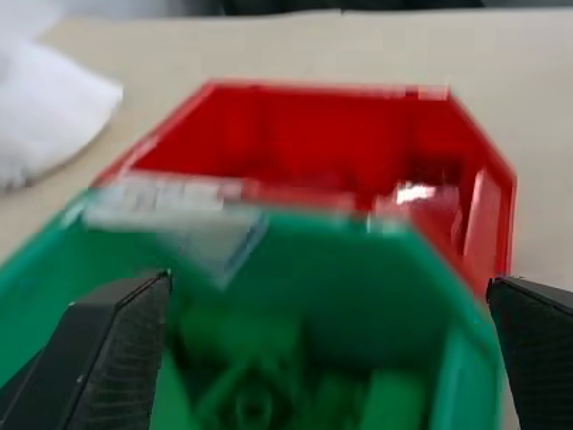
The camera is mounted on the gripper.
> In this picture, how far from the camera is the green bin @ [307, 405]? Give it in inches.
8.2 inches
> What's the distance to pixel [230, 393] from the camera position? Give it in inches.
8.2 inches
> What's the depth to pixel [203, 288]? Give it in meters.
0.232 meters
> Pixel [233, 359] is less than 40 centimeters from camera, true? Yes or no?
Yes
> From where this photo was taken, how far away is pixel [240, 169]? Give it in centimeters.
35.3 centimeters
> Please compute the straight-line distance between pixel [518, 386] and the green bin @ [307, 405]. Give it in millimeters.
132 millimeters
